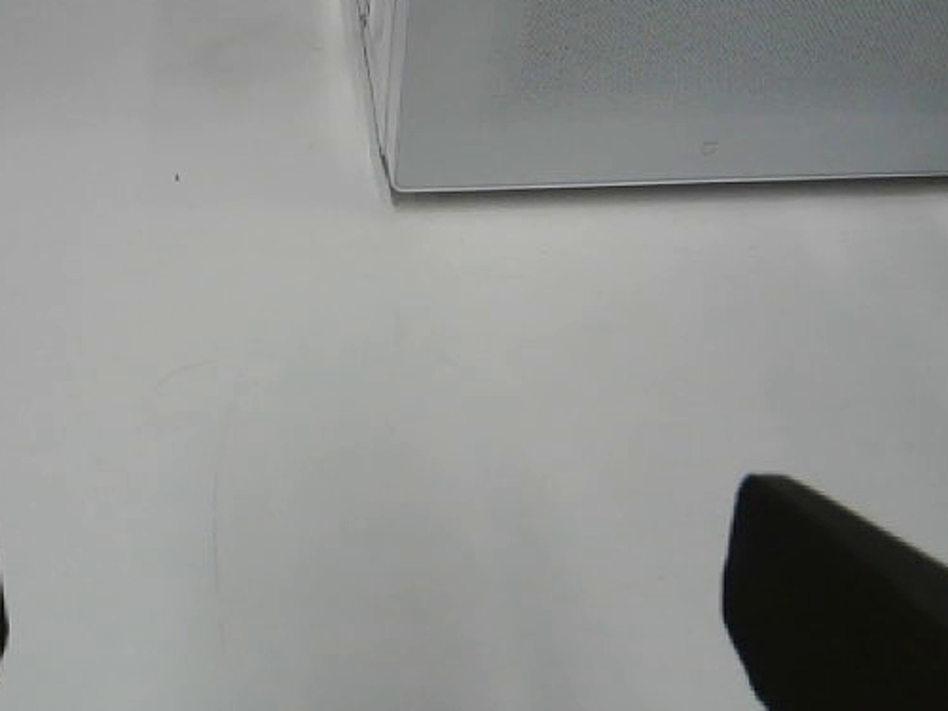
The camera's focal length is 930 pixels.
Relative to the TCP, is the microwave at (514, 80) off to the right? (Y/N) Y
If I want the jaws centered on the microwave at (514, 80) vertically in the wrist view, how far up or down do I go? Up by 1.8 inches
How far does the arm still need to advance before the fingertips are even with the microwave at (514, 80)? 16.7 inches
